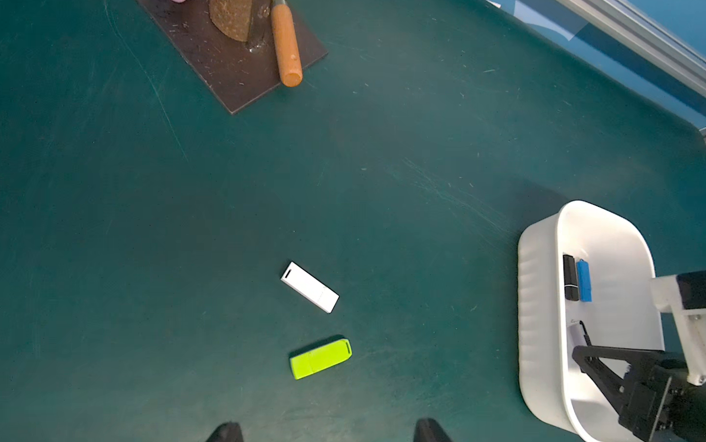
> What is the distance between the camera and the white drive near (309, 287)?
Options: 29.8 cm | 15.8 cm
29.8 cm
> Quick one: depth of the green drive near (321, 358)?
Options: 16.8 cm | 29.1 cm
29.1 cm
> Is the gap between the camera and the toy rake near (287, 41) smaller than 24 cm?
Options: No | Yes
No
